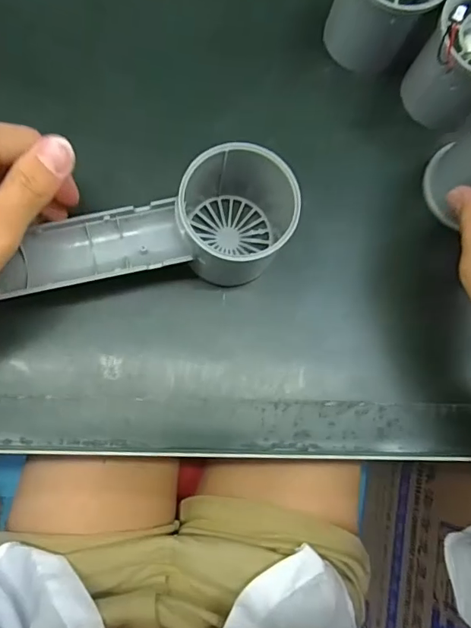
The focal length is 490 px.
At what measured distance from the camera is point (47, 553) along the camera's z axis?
0.358 meters

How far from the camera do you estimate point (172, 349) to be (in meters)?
0.265

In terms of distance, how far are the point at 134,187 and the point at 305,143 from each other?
10.3 cm

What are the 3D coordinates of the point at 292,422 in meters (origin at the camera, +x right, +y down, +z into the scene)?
(0.030, 0.060, 0.266)

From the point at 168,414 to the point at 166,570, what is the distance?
19.7cm

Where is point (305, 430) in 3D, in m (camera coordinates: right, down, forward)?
(0.037, 0.064, 0.265)

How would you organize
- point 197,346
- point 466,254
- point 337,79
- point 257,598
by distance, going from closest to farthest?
point 466,254, point 197,346, point 337,79, point 257,598

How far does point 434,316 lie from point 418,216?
0.204ft

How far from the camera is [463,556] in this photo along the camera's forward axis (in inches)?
12.29

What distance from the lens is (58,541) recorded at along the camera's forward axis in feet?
1.277

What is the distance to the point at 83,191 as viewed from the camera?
10.99 inches

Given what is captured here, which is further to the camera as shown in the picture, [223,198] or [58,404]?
[223,198]

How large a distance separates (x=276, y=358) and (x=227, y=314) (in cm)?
3.6

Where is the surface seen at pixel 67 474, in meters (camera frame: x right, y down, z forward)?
(-0.151, 0.143, 0.412)

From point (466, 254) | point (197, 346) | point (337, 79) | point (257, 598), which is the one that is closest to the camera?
point (466, 254)

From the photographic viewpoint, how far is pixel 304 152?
29.7 cm

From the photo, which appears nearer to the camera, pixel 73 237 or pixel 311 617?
pixel 73 237

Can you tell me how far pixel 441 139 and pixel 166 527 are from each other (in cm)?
38.8

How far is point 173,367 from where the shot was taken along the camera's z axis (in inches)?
10.37

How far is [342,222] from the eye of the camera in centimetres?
29.0

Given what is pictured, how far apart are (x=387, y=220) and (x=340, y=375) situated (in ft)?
0.311

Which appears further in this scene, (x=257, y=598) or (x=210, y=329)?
(x=257, y=598)

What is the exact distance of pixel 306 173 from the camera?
0.295 meters
